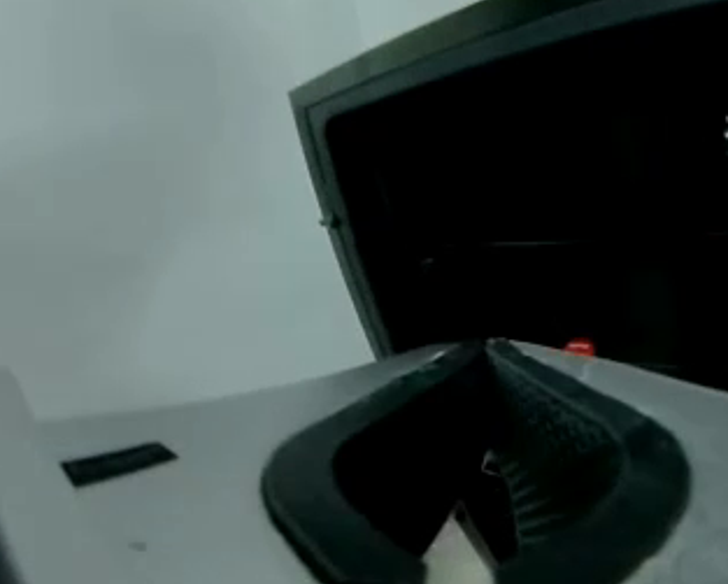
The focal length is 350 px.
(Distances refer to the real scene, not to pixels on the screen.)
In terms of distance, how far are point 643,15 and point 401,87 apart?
0.148 m

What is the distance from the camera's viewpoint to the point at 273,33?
55.9cm

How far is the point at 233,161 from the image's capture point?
1.865 ft

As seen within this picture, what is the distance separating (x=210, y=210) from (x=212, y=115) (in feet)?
0.501

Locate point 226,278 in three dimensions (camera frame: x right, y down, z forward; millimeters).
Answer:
(-218, -15, 588)

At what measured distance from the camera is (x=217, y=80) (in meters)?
0.527

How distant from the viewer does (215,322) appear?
0.585 meters

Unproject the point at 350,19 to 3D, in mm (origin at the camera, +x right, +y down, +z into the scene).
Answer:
(-59, -489, 539)

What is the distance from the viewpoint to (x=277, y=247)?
2.075 feet

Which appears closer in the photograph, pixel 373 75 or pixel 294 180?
pixel 373 75

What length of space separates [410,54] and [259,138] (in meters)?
0.474

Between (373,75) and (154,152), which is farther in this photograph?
(154,152)

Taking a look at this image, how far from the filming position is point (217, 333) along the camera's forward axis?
590 mm

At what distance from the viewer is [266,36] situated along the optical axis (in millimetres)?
552

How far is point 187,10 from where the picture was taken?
1.541 feet

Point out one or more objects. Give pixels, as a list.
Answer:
- open fridge (668,168)

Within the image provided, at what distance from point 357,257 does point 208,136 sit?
1.322 feet
